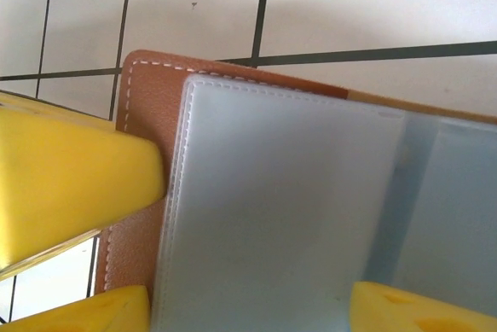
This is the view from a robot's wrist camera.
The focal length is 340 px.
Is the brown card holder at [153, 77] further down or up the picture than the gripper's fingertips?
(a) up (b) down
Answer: (a)
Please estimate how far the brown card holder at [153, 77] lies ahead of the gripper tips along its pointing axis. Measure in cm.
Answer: 1.8 cm
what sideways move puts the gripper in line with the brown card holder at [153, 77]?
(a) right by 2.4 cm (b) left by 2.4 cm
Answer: (b)
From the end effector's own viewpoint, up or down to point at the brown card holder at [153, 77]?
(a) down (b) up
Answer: (b)
